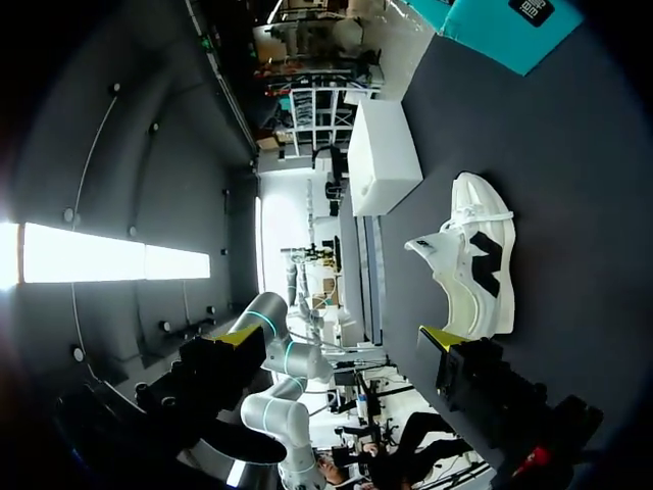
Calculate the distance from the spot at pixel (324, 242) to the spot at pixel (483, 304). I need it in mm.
3982 millimetres

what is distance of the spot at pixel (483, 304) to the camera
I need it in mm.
251 millimetres

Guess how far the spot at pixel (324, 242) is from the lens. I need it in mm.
4190 millimetres

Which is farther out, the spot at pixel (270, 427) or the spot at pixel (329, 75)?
the spot at pixel (329, 75)

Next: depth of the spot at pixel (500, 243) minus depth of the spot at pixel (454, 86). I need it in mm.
-49 millimetres

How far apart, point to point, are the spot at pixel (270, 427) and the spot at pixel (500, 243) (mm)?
643 millimetres

